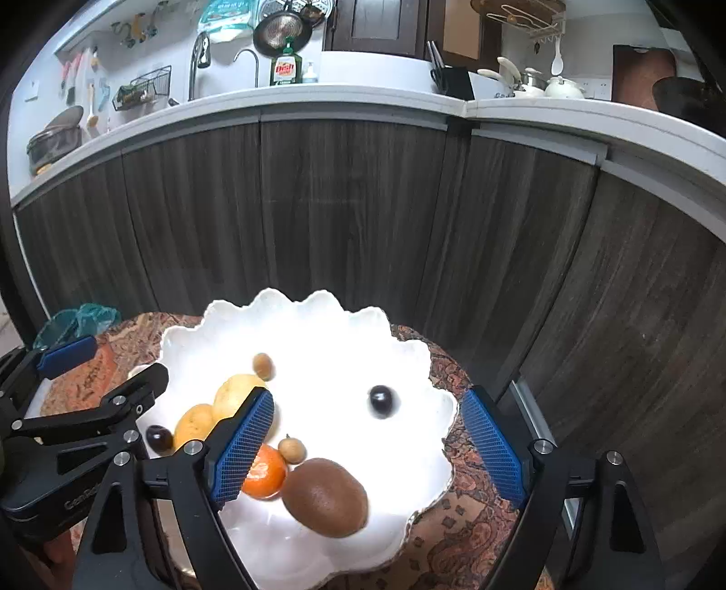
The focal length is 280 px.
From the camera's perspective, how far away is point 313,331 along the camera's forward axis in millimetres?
299

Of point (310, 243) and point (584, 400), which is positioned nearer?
point (584, 400)

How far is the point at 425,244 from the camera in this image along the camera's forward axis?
2.181ft

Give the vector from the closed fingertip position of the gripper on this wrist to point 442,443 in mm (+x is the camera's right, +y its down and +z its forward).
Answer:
(53, 58, 53)

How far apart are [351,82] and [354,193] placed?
64.5 cm

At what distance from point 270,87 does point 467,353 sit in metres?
0.681

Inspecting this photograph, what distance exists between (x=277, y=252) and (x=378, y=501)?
59.1 cm

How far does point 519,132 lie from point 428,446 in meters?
0.443

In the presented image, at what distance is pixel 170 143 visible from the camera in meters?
0.433

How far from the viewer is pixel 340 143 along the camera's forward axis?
0.504 metres

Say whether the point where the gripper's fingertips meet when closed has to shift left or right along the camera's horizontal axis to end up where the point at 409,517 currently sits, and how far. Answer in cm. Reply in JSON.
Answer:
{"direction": "right", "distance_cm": 2.5}

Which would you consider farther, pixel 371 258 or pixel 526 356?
pixel 371 258

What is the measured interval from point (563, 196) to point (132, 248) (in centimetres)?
95.4

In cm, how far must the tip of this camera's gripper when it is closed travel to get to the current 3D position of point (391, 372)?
13.1

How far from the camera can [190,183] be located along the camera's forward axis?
50.6cm

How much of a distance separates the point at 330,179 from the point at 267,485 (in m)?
0.562

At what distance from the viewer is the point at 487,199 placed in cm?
45.2

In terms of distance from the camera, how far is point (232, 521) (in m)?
0.157

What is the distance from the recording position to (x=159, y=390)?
0.120 m

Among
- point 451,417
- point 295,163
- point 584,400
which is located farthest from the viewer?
point 295,163

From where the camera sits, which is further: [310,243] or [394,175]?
[310,243]

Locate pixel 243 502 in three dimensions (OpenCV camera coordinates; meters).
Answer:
(-0.101, 0.155, 0.174)

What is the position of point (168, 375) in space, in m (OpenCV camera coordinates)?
(-0.114, 0.036, 0.128)

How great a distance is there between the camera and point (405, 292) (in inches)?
29.40

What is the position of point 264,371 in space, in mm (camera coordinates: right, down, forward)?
(-105, 60, 268)

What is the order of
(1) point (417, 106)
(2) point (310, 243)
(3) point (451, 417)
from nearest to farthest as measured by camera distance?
1. (3) point (451, 417)
2. (1) point (417, 106)
3. (2) point (310, 243)

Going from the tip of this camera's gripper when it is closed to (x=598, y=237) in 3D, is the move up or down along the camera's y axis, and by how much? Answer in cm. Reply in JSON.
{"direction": "up", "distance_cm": 11.8}
